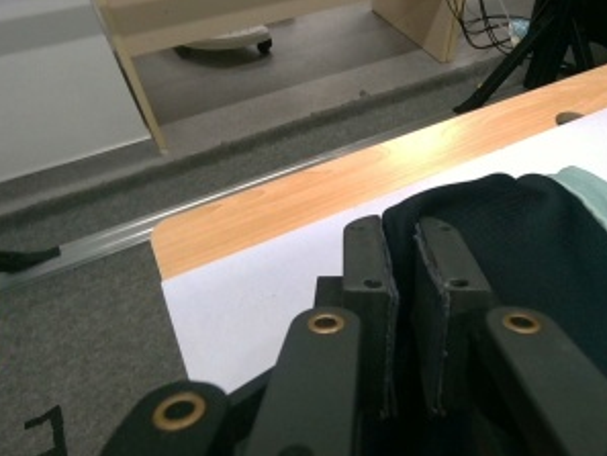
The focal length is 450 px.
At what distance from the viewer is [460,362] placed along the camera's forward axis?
77 mm

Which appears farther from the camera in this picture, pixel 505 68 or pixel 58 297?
pixel 505 68

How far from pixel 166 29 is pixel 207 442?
4.677ft

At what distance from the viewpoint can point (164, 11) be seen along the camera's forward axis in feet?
4.139

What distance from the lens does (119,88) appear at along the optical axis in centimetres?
131.7

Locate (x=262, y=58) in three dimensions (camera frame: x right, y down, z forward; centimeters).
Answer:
(-16.4, -70.2, 185.8)

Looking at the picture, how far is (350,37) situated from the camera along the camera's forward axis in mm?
1940

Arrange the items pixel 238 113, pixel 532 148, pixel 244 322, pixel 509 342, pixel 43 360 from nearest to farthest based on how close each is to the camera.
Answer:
pixel 509 342, pixel 244 322, pixel 532 148, pixel 43 360, pixel 238 113

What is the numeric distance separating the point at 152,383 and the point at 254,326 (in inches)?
29.14

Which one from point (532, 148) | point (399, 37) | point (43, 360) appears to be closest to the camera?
point (532, 148)

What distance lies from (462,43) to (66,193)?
1605mm

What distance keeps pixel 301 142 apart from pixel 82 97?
0.646 metres

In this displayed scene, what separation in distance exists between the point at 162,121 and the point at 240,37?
480 millimetres

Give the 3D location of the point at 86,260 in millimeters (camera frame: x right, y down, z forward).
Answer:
(-577, 88, 1255)

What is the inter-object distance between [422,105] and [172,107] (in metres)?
0.916

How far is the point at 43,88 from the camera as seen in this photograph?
1.235 metres

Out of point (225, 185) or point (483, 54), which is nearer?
point (225, 185)

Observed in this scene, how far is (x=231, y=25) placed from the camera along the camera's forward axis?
4.461ft

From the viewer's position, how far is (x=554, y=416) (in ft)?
0.162

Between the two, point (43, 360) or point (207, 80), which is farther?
point (207, 80)

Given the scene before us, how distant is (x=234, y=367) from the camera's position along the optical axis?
0.363 meters

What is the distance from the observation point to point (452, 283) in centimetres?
7.9

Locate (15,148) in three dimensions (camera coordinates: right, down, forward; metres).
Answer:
(-0.791, -0.221, 1.309)
